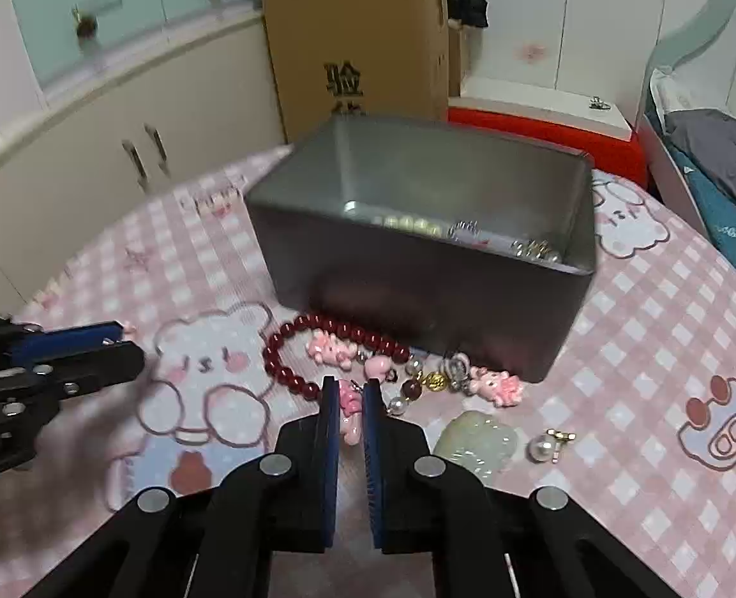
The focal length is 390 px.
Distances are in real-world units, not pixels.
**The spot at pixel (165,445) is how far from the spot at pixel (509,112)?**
~140.0 cm.

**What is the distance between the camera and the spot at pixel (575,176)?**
~17.5 cm.

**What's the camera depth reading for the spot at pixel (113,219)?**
~65.4 cm.

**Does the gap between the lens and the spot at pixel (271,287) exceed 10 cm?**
Yes.

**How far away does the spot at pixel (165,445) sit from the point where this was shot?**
~15.3 cm.

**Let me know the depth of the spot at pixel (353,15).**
~77.9 cm.

